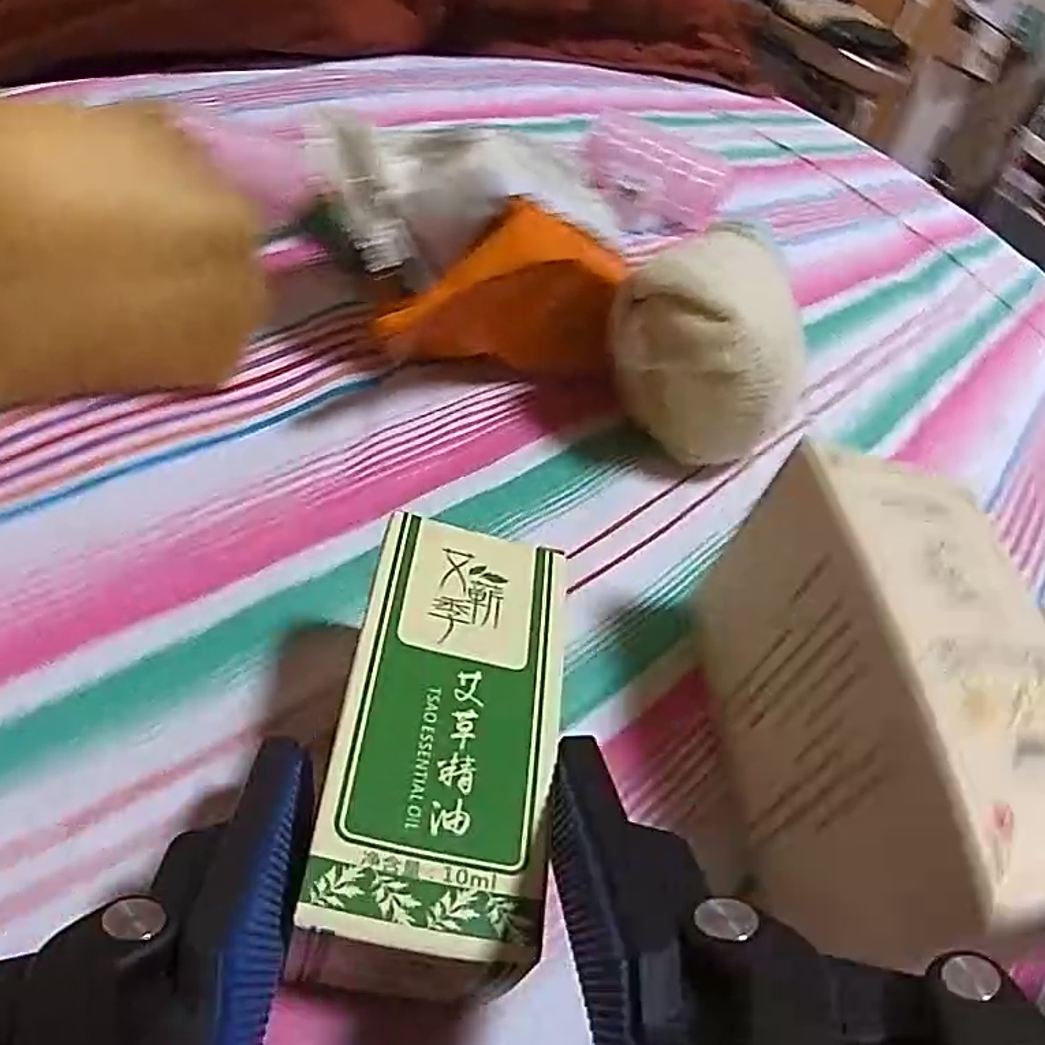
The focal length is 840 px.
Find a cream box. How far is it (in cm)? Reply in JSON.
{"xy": [910, 675], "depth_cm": 11.2}
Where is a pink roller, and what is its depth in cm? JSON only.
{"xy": [657, 176], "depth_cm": 32.2}
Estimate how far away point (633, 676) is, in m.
0.168
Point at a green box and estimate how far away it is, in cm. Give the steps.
Pixel: (439, 757)
Endpoints: (341, 722), (551, 773)
Span in pixels = sqrt((551 - 341)^2 + (773 - 722)^2) = 216 px
Actual span: about 2.9 cm
Distance from the camera = focal length * actual span / span in pixels = 840 * 2.9 / 216 = 11.3 cm
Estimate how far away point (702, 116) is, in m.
0.486
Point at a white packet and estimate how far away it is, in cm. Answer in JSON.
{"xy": [432, 183], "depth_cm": 19.5}
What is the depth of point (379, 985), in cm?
10.7
